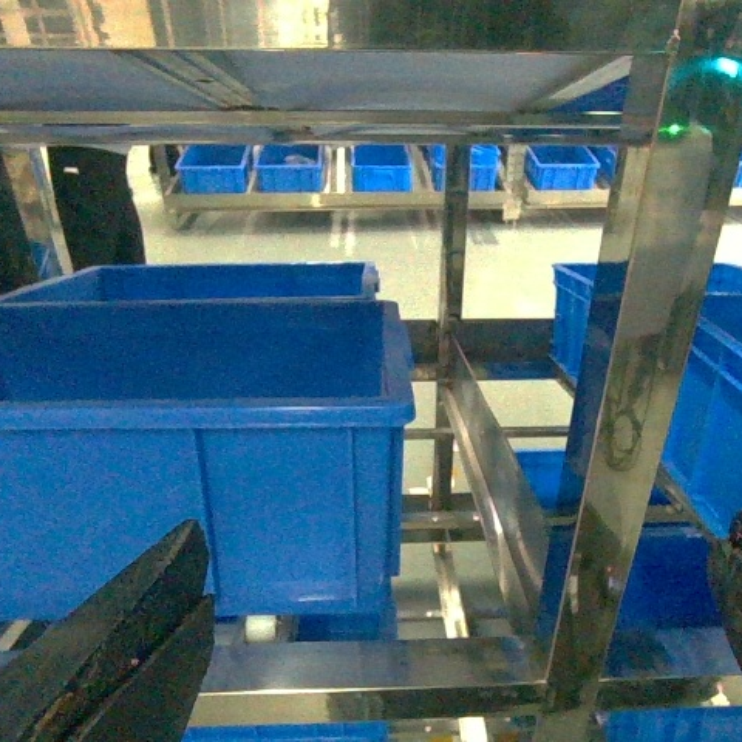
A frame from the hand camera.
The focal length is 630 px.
Q: I need to center on the shelf post @ (x=645, y=309). Shift left or right?
A: It's right for the shelf post @ (x=645, y=309).
Q: Is the shelf post @ (x=645, y=309) still farther away than 300mm along the line the tool tip is pointing?
A: no
